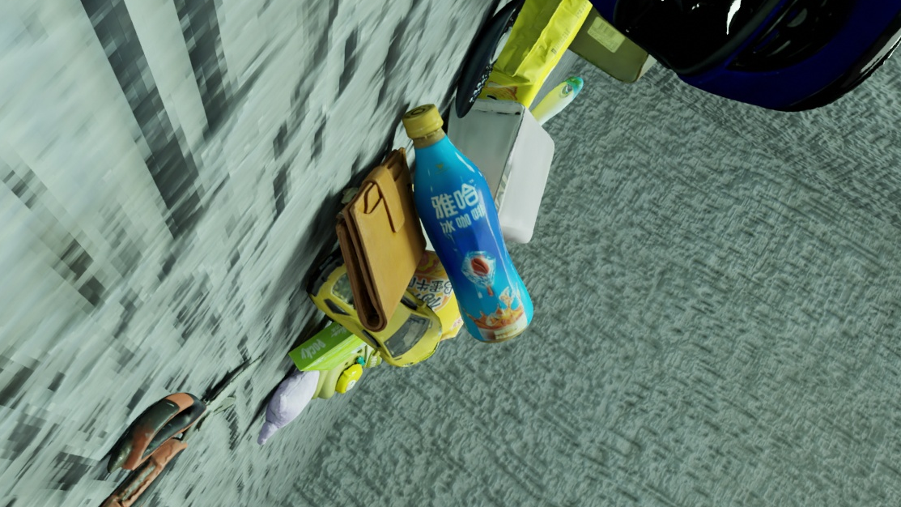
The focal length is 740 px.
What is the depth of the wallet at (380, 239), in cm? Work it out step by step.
Opposite edges: (401, 148), (371, 331)
Physical size ≈ 15.1 cm
Size in the image = √((401 - 371)² + (331 - 148)²) = 185 px
Distance = focal length · physical size / size in the image = 740 · 15.1 / 185 = 60.4 cm
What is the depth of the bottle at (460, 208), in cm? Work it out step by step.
Opposite edges: (418, 107), (505, 340)
Physical size ≈ 21.5 cm
Size in the image = √((505 - 418)² + (340 - 107)²) = 249 px
Distance = focal length · physical size / size in the image = 740 · 21.5 / 249 = 63.9 cm
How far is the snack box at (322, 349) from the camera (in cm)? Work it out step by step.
Opposite edges: (297, 369), (351, 332)
Physical size ≈ 7.5 cm
Size in the image = √((351 - 297)² + (369 - 332)²) = 65 px
Distance = focal length · physical size / size in the image = 740 · 7.5 / 65 = 85.4 cm
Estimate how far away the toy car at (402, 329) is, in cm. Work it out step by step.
Opposite edges: (320, 264), (433, 353)
Physical size ≈ 13.0 cm
Size in the image = √((433 - 320)² + (353 - 264)²) = 144 px
Distance = focal length · physical size / size in the image = 740 · 13.0 / 144 = 66.8 cm
